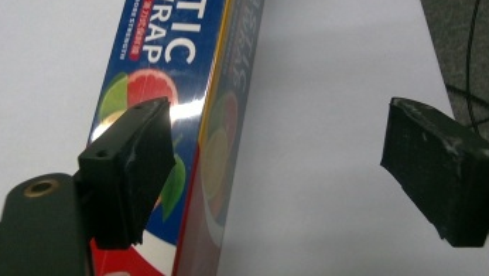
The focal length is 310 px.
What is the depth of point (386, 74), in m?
0.163
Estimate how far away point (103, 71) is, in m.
0.202
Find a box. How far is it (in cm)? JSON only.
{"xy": [183, 51], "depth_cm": 13.1}
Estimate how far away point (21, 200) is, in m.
0.061
